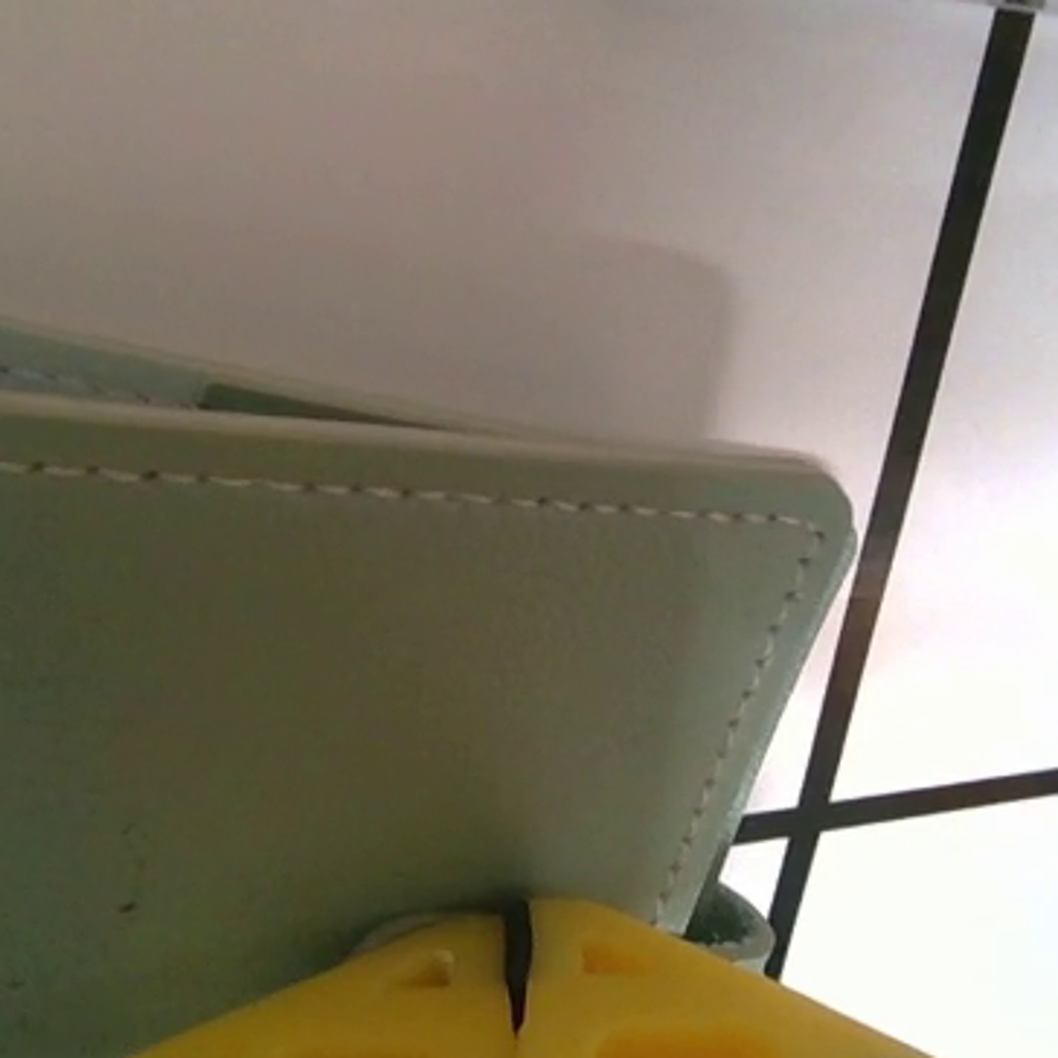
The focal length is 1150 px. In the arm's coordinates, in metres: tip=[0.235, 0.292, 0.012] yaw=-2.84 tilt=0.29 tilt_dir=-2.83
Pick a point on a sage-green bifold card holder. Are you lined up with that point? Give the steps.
Sage-green bifold card holder: pixel (190, 669)
Going straight down, the gripper lands at: (477, 887)
Error right in the image ≈ -0.021 m
Error up in the image ≈ 0.037 m
Image right, in the arm's axes = (cos(yaw), sin(yaw)) = (cos(-2.84), sin(-2.84)) = (-0.955, -0.297)
Image up, in the arm's axes = (-sin(yaw), cos(yaw)) = (0.297, -0.955)
Move = error right * image right + error up * image up = -0.021 * (-0.955, -0.297) + 0.037 * (0.297, -0.955) = (0.031, -0.029) m
Target = tip + move = (0.235, 0.292) + (0.031, -0.029) = (0.266, 0.263) m
Distance to move = sqrt(0.031^2 + (-0.029)^2) = 0.042 m
Lined up (within 0.02 m)? 0.042 >= 0.02, so no
